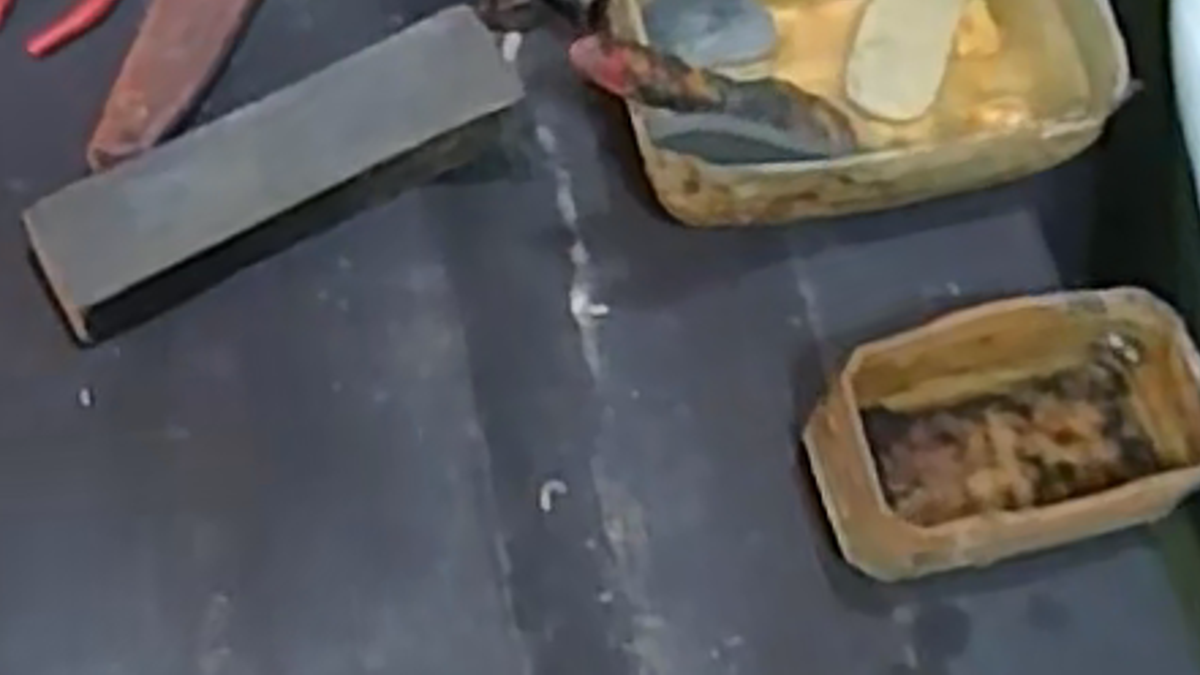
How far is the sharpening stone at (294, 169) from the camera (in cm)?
63.3
